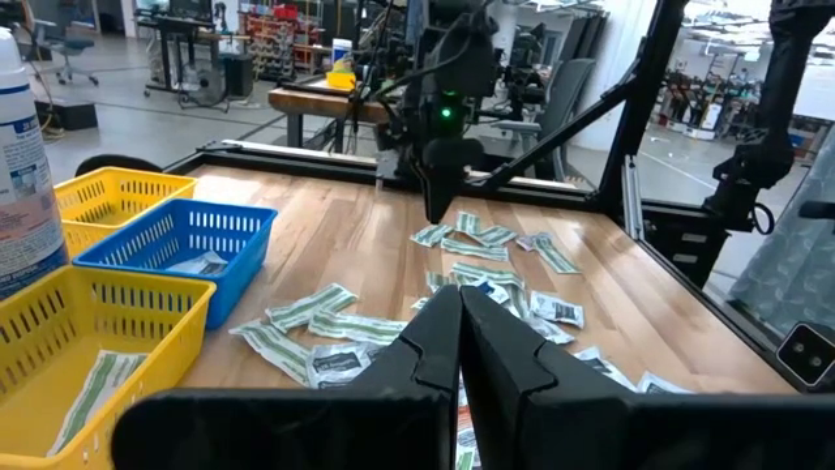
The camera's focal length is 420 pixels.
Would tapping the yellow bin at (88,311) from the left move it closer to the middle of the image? yes
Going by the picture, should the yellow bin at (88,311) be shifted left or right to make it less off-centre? right
